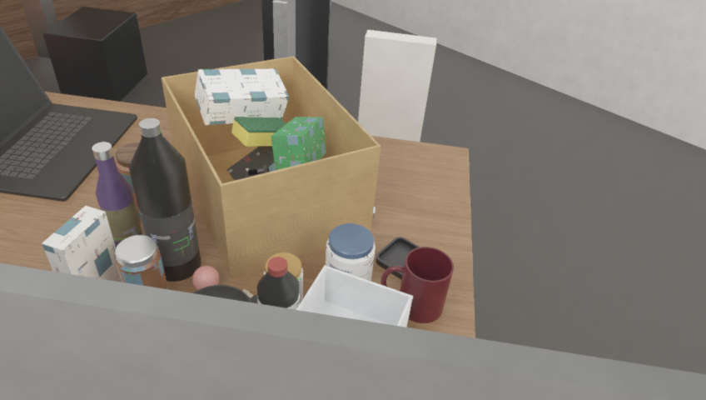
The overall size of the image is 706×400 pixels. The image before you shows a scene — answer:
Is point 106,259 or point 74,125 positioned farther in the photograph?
point 74,125

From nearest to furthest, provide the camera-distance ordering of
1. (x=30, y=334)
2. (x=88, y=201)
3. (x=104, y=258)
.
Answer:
(x=30, y=334) → (x=104, y=258) → (x=88, y=201)

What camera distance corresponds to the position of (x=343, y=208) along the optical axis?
105.1 cm

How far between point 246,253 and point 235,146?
41.3cm

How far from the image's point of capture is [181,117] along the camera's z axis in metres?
1.042

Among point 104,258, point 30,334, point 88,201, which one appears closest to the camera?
point 30,334

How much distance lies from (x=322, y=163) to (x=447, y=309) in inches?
13.72

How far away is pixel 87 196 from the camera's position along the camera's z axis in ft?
3.844

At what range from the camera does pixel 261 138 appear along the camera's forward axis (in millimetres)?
1104

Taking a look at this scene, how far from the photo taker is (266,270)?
2.999 ft

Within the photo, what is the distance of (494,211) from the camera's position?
2.647m

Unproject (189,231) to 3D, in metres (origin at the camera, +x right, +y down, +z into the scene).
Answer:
(-0.287, 0.055, 0.958)

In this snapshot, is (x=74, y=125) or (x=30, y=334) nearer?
(x=30, y=334)

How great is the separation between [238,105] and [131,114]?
0.454 metres

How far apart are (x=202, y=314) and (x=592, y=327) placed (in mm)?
2130

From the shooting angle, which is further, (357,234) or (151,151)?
(357,234)

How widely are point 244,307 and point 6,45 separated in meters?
1.330

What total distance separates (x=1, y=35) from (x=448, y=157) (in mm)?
1119

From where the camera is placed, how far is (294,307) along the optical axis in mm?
861

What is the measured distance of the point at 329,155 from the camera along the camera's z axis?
3.988 ft

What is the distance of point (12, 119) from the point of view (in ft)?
4.279

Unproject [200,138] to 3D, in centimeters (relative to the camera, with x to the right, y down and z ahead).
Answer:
(-35.5, -14.2, 127.0)

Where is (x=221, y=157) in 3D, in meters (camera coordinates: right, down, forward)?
(-0.315, -0.100, 1.306)
